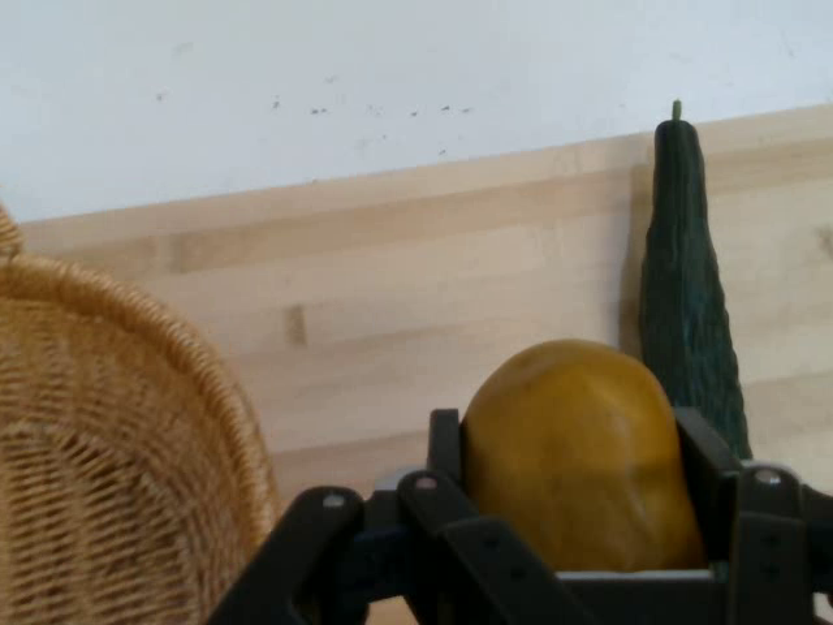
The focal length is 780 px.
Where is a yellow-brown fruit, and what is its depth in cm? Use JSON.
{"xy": [570, 452], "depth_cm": 15.2}
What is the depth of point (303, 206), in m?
0.402
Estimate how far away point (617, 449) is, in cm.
15.1
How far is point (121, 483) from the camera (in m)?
0.321
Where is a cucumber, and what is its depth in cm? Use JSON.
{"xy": [690, 354], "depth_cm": 31.0}
